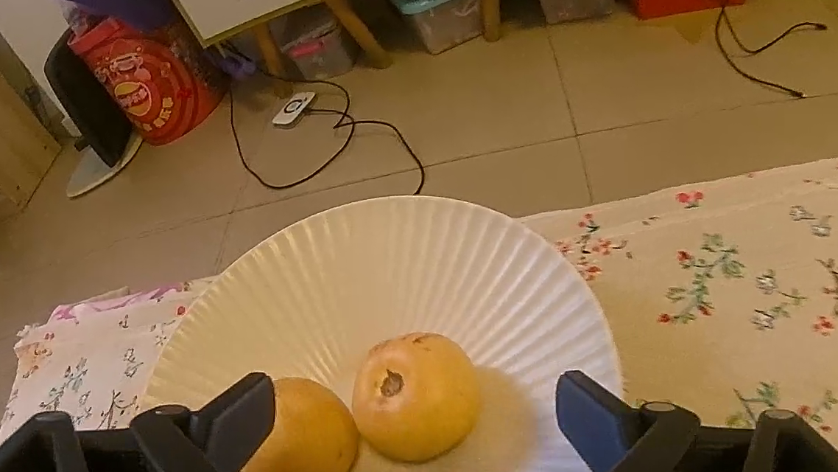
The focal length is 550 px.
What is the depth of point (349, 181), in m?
0.867
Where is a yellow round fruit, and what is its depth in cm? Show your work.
Position in the image: (417, 392)
Edge pixels: (354, 416), (477, 378)
Apparent size = √((477 - 354)² + (416 - 378)²) = 129 px
Real size ≈ 4.9 cm
Depth = focal length · real size / apparent size = 550 · 4.9 / 129 = 20.9 cm
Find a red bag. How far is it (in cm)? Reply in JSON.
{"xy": [160, 77], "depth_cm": 108.3}
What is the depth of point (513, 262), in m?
0.224
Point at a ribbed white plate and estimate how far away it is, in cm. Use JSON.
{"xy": [364, 273], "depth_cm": 25.8}
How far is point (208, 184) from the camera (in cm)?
101.7
